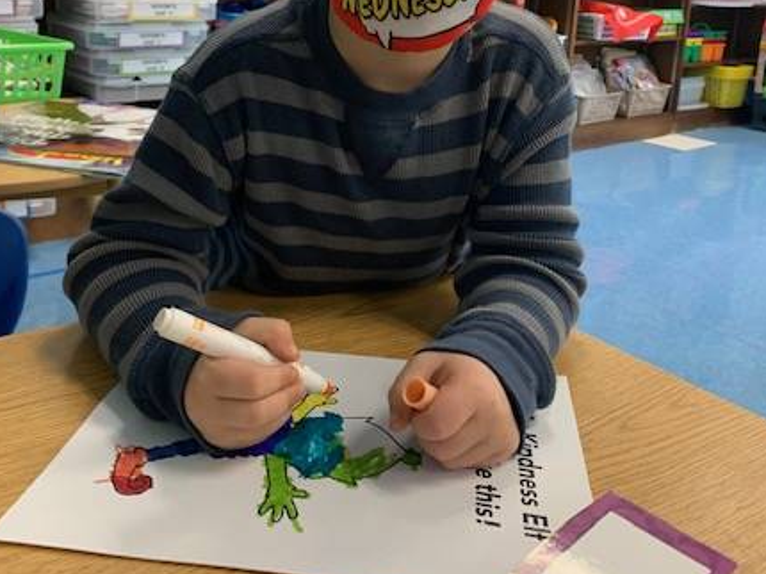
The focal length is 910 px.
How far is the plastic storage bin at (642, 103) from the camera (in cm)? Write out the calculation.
Edges: (620, 106), (668, 97)
Actual size ≈ 24.8 cm
Apparent size = √((668 - 620)² + (106 - 97)²) = 49 px
Depth = focal length × actual size / apparent size = 910 × 24.8 / 49 = 460.6 cm
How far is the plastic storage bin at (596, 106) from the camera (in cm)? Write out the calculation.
Edges: (576, 111), (620, 105)
Actual size ≈ 21.3 cm
Apparent size = √((620 - 576)² + (111 - 105)²) = 44 px
Depth = focal length × actual size / apparent size = 910 × 21.3 / 44 = 440.5 cm
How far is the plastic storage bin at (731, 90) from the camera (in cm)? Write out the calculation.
Edges: (705, 77), (752, 77)
Actual size ≈ 25.9 cm
Apparent size = 752 - 705 = 47 px
Depth = focal length × actual size / apparent size = 910 × 25.9 / 47 = 501.5 cm
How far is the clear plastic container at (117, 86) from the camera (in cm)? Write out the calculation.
Edges: (66, 85), (167, 90)
Actual size ≈ 30.5 cm
Apparent size = √((167 - 66)² + (90 - 85)²) = 101 px
Depth = focal length × actual size / apparent size = 910 × 30.5 / 101 = 274.8 cm
